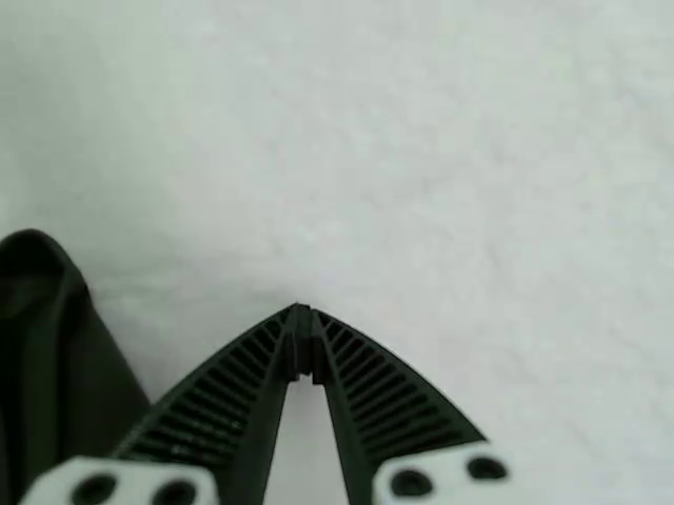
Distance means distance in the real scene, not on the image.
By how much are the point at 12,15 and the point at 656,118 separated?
0.617ft

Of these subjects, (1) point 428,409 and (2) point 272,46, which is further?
(2) point 272,46

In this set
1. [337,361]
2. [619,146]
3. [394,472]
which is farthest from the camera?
[619,146]

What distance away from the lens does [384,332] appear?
0.145 metres

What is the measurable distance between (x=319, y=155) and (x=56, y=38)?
0.087m

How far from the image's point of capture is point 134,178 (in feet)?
0.480

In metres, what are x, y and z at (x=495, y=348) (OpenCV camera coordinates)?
(0.047, 0.028, 0.142)

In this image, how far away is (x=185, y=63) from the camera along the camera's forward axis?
0.140 m

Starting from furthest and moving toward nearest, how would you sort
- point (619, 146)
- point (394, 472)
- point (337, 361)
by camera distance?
1. point (619, 146)
2. point (337, 361)
3. point (394, 472)

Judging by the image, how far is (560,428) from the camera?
143 mm

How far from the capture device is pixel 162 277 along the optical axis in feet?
0.498

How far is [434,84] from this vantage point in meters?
0.135

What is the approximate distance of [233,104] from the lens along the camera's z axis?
14.0 cm

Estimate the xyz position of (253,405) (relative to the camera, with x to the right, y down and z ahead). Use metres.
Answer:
(-0.016, 0.030, 0.094)

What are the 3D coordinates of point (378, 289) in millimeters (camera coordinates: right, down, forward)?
(13, 11, 144)

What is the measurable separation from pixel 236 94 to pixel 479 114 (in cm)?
7.0

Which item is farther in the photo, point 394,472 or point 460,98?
point 460,98

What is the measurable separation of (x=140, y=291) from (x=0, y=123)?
0.220 feet

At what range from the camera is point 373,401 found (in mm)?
91

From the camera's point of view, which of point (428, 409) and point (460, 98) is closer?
point (428, 409)

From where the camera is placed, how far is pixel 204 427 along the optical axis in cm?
8.7

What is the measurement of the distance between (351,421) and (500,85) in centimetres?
10.0

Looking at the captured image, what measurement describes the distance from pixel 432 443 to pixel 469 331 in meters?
0.064
